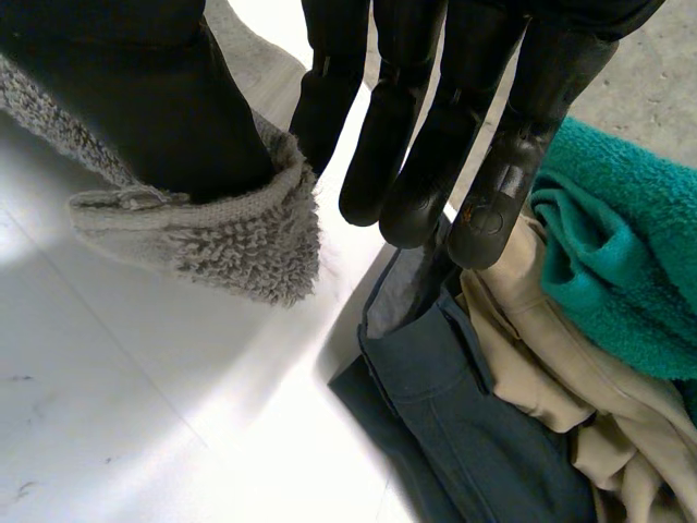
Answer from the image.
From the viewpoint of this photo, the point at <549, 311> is 7.9 in away.
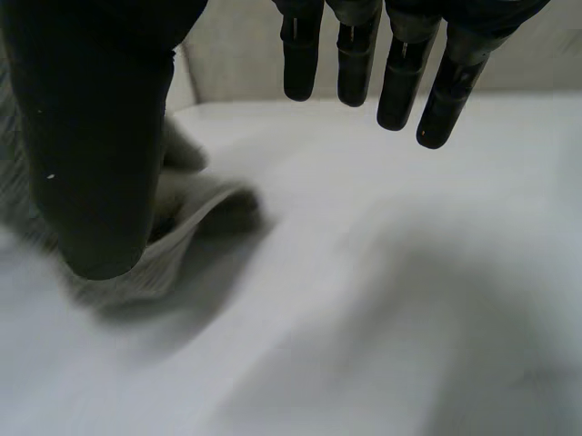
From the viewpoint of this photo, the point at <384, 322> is 6.9 in away.
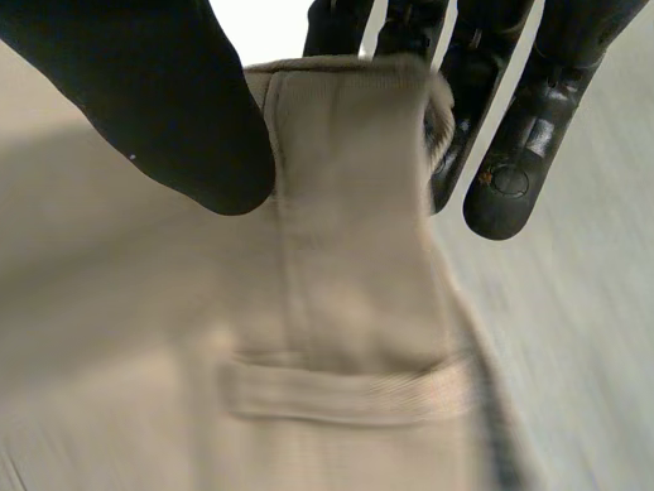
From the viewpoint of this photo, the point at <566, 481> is 22.0 in away.
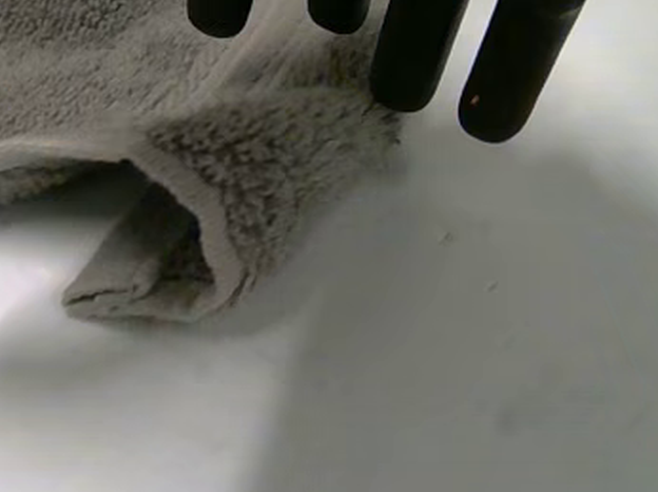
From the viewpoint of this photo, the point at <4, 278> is 5.3 in away.
